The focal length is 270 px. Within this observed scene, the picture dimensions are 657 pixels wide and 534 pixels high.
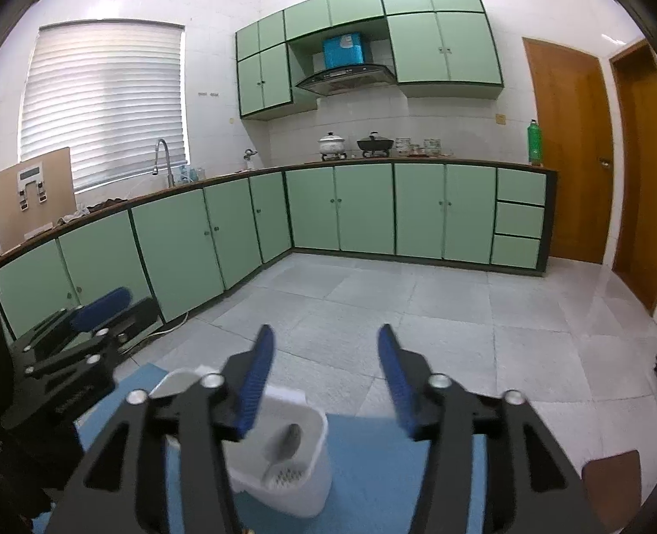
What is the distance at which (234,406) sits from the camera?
0.07m

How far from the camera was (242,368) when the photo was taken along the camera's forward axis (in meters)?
0.08

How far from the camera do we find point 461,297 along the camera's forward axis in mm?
1396

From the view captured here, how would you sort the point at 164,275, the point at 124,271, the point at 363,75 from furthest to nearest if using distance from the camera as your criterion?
the point at 363,75
the point at 164,275
the point at 124,271

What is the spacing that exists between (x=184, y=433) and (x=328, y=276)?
1.79 metres

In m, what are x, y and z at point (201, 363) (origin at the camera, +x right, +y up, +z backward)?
(-0.592, -0.452, -1.072)

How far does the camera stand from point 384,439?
0.792 feet

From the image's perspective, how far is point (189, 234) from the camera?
4.469 feet

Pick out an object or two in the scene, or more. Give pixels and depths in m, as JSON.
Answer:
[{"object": "white plastic utensil holder", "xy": [300, 467], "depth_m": 0.123}, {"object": "blue mat", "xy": [369, 480], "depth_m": 0.195}, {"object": "green bottle", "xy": [535, 143], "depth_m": 1.234}, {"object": "grey tiled floor", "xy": [433, 313], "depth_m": 1.307}, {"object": "sink tap", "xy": [170, 176], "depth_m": 1.552}, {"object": "spoon", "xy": [289, 442], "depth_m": 0.142}]

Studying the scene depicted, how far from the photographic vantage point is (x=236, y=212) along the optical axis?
1683 millimetres

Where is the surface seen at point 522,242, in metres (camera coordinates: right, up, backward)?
(1.326, 0.168, -1.442)

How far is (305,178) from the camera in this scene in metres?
2.04

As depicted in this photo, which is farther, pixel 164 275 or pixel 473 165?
pixel 473 165

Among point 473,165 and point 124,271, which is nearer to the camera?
point 124,271

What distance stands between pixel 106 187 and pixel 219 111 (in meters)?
1.25

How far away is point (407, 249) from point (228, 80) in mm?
2261

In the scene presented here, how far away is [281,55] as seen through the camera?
1.74 m

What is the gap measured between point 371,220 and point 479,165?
0.90m
